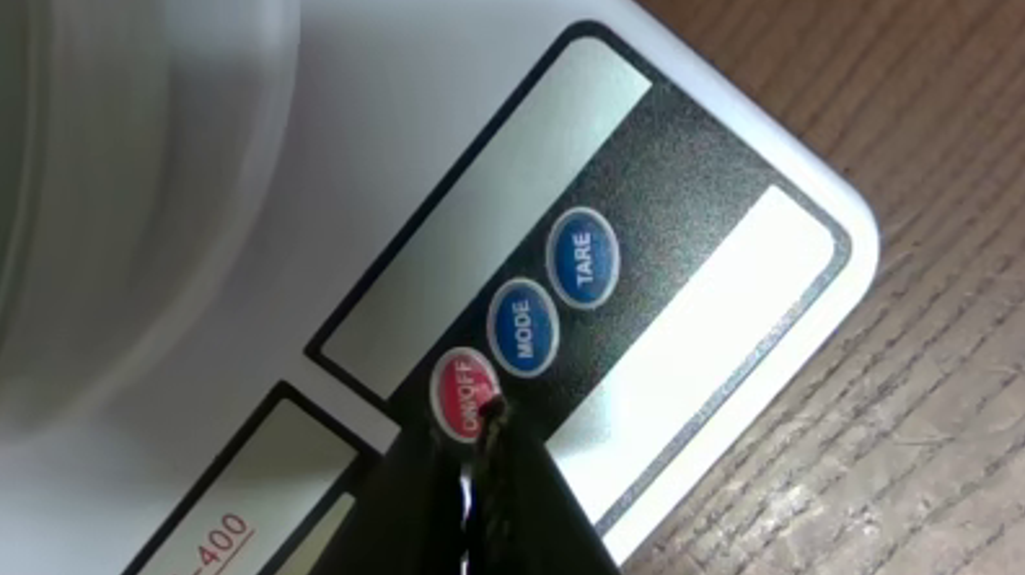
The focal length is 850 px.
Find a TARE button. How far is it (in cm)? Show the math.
Position in the image: (583, 247)
Opposite edges: (583, 208), (583, 309)
Size in pixels = 309 - 208 = 101 px
True size ≈ 1.6 cm
Depth = focal length · true size / size in pixels = 850 · 1.6 / 101 = 13.5 cm
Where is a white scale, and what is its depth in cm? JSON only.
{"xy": [544, 213], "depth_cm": 12.7}
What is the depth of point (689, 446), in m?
0.133
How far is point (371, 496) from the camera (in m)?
0.077
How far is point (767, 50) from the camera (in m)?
0.141
